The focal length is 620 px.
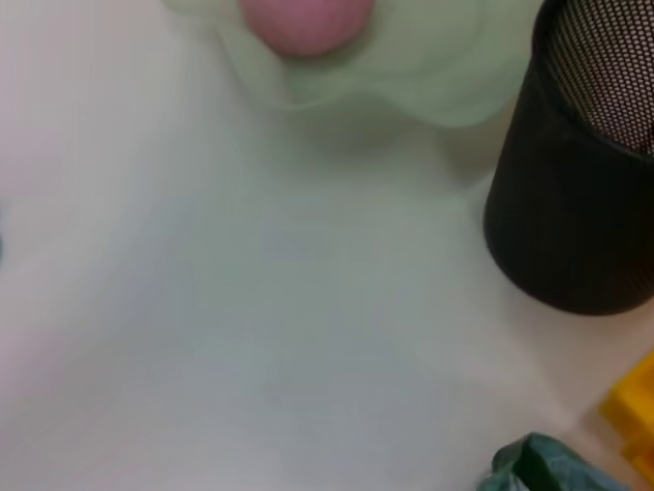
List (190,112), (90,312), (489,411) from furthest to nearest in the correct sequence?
(190,112) > (90,312) > (489,411)

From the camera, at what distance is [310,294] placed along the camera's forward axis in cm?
25.9

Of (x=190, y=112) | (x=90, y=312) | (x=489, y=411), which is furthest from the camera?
(x=190, y=112)

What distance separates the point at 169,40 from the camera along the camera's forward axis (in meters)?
0.331

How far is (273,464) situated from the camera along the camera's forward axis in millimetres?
231

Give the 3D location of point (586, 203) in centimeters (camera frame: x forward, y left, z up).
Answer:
(18.4, -7.6, 1.2)

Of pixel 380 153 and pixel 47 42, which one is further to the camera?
pixel 47 42

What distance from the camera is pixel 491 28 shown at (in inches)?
12.29

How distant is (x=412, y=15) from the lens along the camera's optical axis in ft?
1.054

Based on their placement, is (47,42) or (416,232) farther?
(47,42)

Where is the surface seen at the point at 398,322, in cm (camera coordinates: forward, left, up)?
(25.1, -2.9, -3.1)

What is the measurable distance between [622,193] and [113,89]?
24.7cm

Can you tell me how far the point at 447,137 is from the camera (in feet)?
0.947

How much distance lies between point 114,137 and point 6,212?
0.195ft

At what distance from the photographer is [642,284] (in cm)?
21.7

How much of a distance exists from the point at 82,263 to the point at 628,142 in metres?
0.238

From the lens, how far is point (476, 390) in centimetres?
23.6

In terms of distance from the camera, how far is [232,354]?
25.1 cm

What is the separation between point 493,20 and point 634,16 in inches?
4.48

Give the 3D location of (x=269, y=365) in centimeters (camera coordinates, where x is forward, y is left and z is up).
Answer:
(24.8, 2.3, -4.7)

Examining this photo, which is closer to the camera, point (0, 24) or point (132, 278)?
point (132, 278)

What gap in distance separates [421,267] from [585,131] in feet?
0.356

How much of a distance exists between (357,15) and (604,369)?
18.3cm
